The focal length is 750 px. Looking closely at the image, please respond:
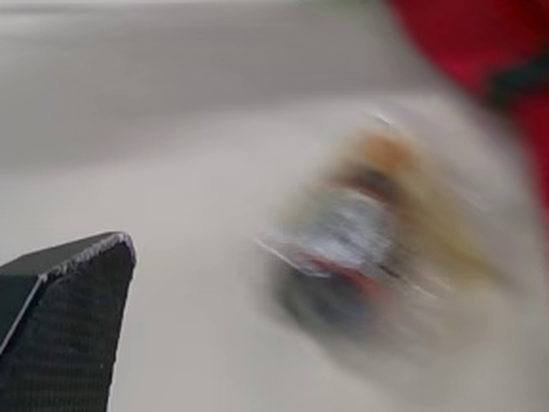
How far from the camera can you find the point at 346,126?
24.7cm

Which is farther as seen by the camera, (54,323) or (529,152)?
(529,152)

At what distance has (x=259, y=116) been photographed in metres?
0.25

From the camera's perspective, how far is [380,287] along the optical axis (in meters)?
0.20

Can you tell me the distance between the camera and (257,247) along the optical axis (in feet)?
0.70

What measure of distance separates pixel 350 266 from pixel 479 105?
89 millimetres

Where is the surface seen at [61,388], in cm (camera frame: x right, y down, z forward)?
(-2.2, 1.9, 7.7)

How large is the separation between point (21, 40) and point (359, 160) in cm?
15.4

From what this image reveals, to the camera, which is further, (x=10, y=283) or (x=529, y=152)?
(x=529, y=152)

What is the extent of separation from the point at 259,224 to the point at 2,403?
0.517 feet

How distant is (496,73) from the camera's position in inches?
9.14

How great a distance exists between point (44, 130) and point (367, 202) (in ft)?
0.39

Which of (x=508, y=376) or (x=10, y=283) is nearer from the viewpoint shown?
(x=10, y=283)

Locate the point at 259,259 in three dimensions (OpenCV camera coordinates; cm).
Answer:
(-0.4, 1.5, 21.2)

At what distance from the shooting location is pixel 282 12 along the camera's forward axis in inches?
11.65

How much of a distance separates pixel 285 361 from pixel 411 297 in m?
0.04

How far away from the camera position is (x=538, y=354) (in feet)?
0.61

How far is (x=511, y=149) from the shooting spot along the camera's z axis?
0.768ft

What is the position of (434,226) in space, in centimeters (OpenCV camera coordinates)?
(4.5, 0.6, 20.8)

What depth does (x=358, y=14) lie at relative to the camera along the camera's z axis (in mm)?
292

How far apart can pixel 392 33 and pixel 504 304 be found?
0.415 feet
